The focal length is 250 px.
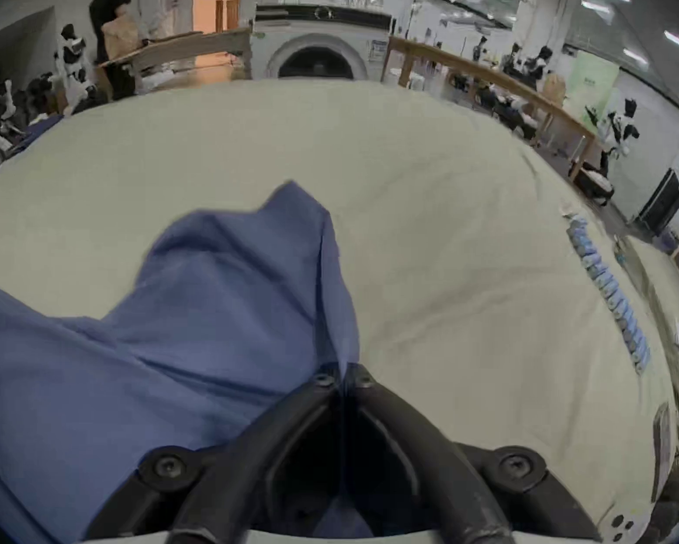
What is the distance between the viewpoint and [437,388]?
14.0 centimetres

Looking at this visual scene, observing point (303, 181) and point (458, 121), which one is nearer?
point (303, 181)

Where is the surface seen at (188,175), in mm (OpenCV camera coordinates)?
(-169, -105, 230)

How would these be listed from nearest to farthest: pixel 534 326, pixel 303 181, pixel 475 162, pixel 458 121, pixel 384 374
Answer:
pixel 384 374, pixel 534 326, pixel 303 181, pixel 475 162, pixel 458 121

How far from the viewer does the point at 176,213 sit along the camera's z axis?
195mm

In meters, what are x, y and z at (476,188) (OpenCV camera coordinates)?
(0.185, -0.111, 0.290)

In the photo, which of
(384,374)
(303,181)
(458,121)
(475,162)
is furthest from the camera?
(458,121)

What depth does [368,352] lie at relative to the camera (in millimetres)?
150

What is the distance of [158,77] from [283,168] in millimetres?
3890

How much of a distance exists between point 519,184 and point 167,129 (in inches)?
24.06

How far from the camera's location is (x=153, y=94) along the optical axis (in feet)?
1.581

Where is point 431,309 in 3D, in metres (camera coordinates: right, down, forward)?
(0.068, 0.028, 0.174)

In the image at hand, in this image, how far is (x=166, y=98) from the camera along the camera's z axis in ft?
1.432

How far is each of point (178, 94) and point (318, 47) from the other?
26.18 inches

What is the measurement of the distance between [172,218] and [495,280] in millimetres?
301

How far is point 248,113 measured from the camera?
1.145 ft

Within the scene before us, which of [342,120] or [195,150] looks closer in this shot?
[195,150]

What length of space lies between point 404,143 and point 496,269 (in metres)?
0.237

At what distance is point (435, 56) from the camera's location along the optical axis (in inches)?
29.47

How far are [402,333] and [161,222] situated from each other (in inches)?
8.76

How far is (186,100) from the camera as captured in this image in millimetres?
413

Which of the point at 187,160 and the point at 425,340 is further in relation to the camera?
the point at 187,160

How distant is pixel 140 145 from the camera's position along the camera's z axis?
0.271m
